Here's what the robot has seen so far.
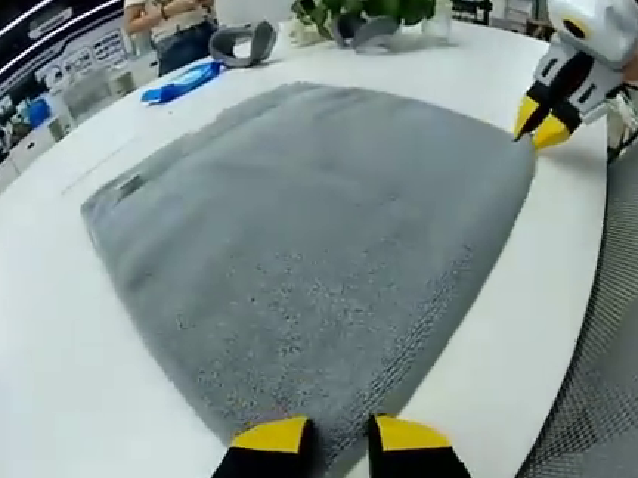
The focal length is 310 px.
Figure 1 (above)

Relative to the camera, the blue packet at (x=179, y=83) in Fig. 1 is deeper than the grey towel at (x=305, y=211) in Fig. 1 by 34 cm.
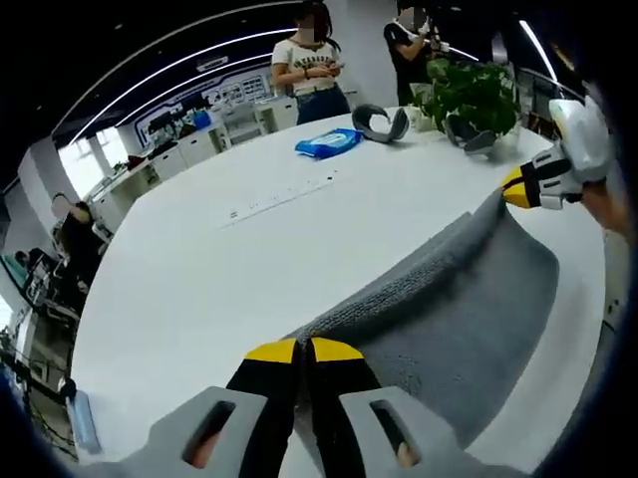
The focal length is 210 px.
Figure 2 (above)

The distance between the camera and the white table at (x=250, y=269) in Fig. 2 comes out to 27 cm.
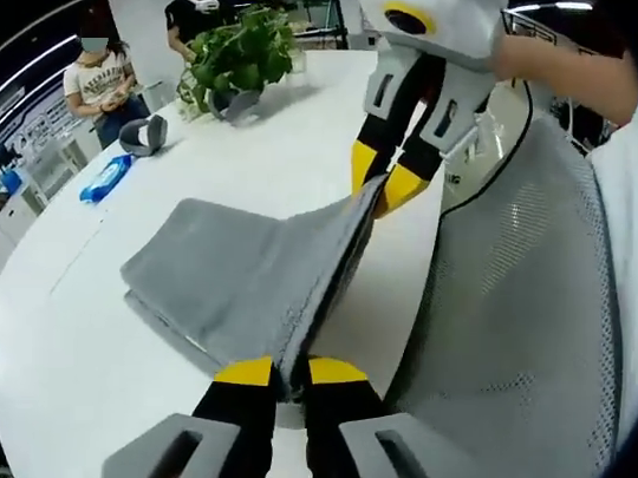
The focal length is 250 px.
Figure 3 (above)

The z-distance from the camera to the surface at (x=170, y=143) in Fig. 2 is 204 cm.
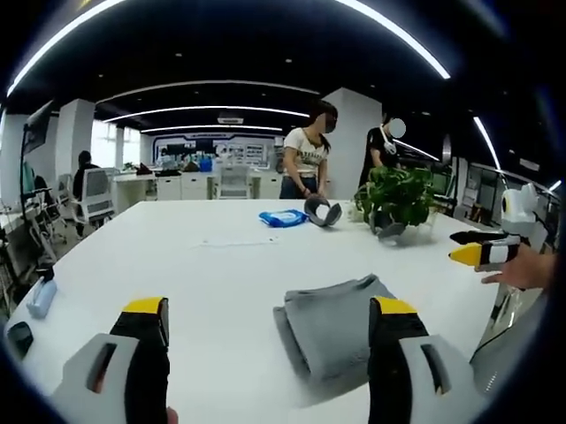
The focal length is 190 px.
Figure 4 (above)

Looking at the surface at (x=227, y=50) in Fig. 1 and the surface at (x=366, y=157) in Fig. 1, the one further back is the surface at (x=227, y=50) in Fig. 1.
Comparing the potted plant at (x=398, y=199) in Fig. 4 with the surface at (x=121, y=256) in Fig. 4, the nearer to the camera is the surface at (x=121, y=256) in Fig. 4.
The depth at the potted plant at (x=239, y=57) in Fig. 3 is 49 cm.
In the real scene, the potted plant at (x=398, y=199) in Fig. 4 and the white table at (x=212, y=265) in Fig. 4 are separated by 67 cm, point to point.
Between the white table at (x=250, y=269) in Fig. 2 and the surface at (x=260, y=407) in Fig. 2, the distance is 23 cm.
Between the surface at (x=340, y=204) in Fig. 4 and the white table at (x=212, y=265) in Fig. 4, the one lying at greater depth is the surface at (x=340, y=204) in Fig. 4.
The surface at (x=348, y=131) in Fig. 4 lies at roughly 307 cm from the camera.
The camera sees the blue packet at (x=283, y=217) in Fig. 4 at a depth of 73 cm.
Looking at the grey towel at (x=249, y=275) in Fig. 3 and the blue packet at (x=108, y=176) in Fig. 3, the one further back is the blue packet.
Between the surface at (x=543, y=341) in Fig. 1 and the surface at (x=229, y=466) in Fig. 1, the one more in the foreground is the surface at (x=229, y=466) in Fig. 1.
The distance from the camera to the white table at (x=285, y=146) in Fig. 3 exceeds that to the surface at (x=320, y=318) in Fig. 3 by 35 cm.
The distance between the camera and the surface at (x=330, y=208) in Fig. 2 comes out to 33 cm.
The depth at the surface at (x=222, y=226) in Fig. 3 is 31 cm.
